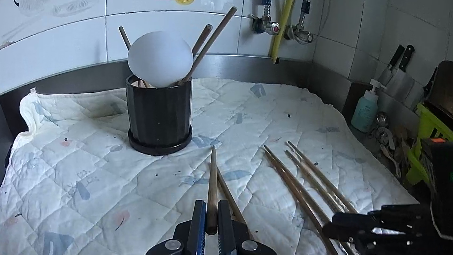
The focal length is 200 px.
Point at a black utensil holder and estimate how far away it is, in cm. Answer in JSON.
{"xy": [159, 114], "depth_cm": 27.9}
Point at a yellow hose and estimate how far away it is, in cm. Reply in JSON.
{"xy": [284, 16], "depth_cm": 45.3}
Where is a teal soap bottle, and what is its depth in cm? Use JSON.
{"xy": [366, 109], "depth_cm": 45.5}
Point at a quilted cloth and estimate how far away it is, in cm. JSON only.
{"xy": [78, 198], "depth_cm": 22.3}
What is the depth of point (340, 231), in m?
0.164
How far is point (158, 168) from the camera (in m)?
0.288
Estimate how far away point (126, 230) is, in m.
0.202
